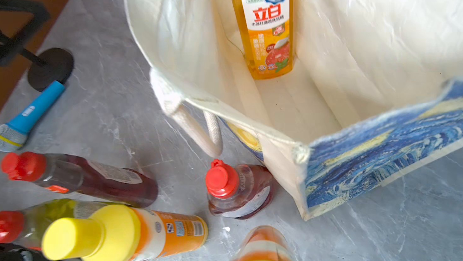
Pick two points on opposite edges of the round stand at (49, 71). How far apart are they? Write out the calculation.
Physical span ≈ 11.4 cm
Edges: (36, 89), (65, 50)
Span in pixels = sqrt((65 - 36)^2 + (89 - 50)^2) = 49 px
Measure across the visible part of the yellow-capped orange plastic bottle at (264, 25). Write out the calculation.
Physical span ≈ 8.7 cm
Edges: (238, 25), (293, 25)
Span in pixels = 293 - 238 = 55 px
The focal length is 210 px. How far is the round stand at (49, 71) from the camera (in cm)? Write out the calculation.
Depth = focal length * physical span / span in pixels = 210 * 11.4 / 49 = 48.9 cm
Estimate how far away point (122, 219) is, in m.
0.19
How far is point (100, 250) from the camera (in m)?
0.17
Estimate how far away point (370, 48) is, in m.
0.23
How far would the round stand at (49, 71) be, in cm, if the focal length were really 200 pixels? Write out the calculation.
Depth = focal length * physical span / span in pixels = 200 * 11.4 / 49 = 46.5 cm
